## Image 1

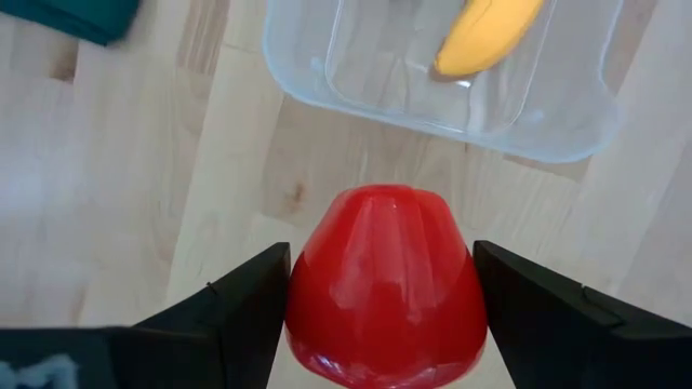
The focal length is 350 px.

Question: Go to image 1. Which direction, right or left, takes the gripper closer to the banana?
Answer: right

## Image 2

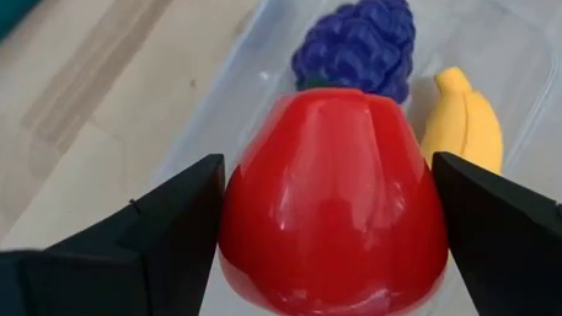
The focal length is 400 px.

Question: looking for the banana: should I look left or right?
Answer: right

